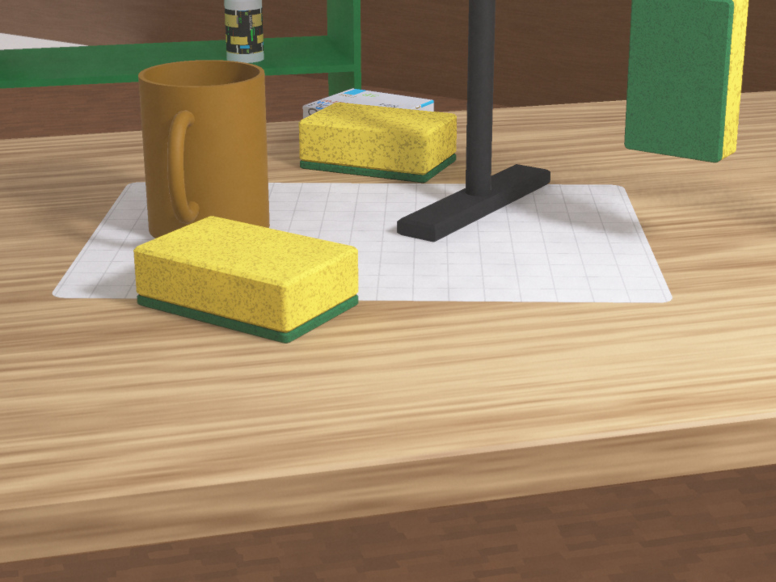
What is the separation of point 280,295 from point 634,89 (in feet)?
0.883

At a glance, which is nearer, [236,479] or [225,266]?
[236,479]

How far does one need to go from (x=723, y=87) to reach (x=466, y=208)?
7.81 inches

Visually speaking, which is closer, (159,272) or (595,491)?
(159,272)

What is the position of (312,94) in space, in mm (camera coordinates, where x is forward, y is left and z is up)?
(4728, 255, 661)

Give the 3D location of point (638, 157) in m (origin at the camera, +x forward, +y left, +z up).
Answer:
(1.114, -0.199, 0.106)

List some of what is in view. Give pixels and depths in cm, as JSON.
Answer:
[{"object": "mug", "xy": [204, 143], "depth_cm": 89.1}]

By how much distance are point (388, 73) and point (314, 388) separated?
4.152 metres

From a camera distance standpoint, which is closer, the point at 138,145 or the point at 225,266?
the point at 225,266

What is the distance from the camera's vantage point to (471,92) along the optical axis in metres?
0.953

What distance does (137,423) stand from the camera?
67.6cm

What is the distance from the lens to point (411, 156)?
3.425 ft

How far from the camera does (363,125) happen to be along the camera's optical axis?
1.057 m

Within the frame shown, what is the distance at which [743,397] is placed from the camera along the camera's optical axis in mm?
702

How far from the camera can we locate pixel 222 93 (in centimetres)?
88.3

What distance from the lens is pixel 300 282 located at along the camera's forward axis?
30.04 inches

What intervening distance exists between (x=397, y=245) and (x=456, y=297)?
99mm

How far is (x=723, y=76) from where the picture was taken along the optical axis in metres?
0.830
